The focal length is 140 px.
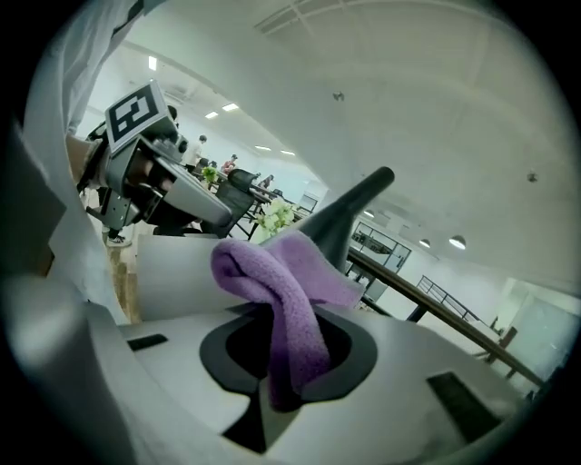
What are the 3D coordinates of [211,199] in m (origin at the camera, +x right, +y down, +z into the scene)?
(-0.085, -0.032, 0.133)

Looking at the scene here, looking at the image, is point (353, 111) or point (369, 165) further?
point (369, 165)

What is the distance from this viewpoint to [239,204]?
1.067m

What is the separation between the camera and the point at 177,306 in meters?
0.271

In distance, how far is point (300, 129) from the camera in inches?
104.41

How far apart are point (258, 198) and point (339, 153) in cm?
350.0

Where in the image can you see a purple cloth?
[282,289]

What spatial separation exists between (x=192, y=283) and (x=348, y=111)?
3.449 m

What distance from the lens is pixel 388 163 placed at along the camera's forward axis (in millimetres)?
3041

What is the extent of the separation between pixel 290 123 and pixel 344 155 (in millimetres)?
1938

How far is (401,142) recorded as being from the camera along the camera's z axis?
220.5cm

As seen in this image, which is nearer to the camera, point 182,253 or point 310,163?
point 182,253

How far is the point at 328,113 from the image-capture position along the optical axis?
2333mm

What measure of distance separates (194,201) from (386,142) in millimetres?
3795

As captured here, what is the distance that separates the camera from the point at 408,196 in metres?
3.661

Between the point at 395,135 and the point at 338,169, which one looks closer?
the point at 395,135

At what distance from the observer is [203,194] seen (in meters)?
0.126

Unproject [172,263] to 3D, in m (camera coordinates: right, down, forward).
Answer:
(-0.407, 0.118, 0.379)
